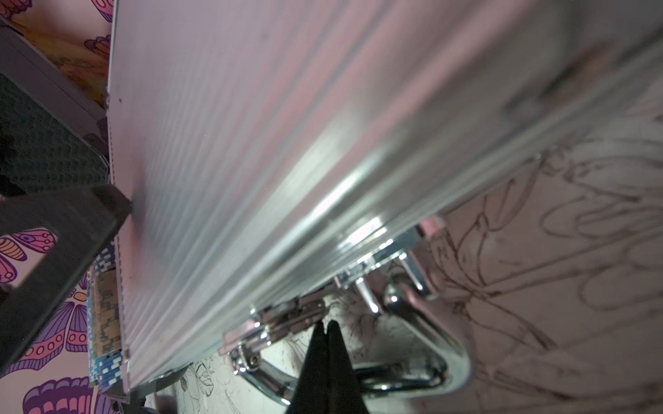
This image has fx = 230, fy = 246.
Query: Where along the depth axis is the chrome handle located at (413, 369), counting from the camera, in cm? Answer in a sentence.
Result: Measured from the camera, the chrome handle located at (413, 369) is 8.2 cm away.
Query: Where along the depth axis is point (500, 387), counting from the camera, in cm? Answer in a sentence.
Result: Measured from the camera, point (500, 387) is 6.5 cm away.
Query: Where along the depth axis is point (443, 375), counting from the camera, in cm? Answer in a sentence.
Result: Measured from the camera, point (443, 375) is 7.3 cm away.
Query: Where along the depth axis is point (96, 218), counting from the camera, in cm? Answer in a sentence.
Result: Measured from the camera, point (96, 218) is 8.4 cm away.
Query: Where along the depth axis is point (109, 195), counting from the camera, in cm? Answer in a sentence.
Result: Measured from the camera, point (109, 195) is 9.2 cm away.
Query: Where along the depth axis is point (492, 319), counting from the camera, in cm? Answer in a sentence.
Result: Measured from the camera, point (492, 319) is 6.6 cm away.
